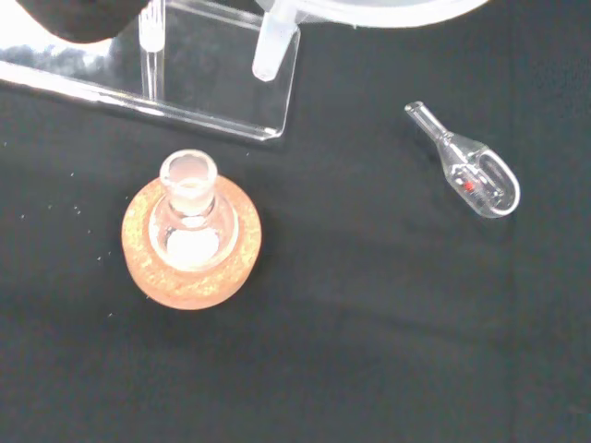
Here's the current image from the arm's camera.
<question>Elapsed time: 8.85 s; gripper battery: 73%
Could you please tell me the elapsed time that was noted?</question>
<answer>It was 8.85 s.</answer>
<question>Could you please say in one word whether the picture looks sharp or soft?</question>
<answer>Soft</answer>
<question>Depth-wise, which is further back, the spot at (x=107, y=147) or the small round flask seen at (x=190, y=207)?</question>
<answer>spot at (x=107, y=147)</answer>
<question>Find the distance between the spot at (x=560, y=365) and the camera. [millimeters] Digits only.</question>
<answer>379</answer>
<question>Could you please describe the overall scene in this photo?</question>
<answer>A small clear glass flask sits on a round cork-coloured ring on a dark surface, and a clear scoop-shaped piece of glassware with a small red mark lies to the right. Along the top edge are part of a transparent tray and a whitish translucent object with a spout-like or handle-like part. A dark rounded shape also shows in the top left corner.</answer>
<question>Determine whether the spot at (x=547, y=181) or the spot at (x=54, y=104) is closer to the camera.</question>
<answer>spot at (x=54, y=104)</answer>
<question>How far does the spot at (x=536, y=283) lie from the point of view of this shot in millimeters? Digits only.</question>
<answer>397</answer>
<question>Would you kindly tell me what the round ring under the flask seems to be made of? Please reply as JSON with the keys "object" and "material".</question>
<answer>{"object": "round ring", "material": "cork"}</answer>
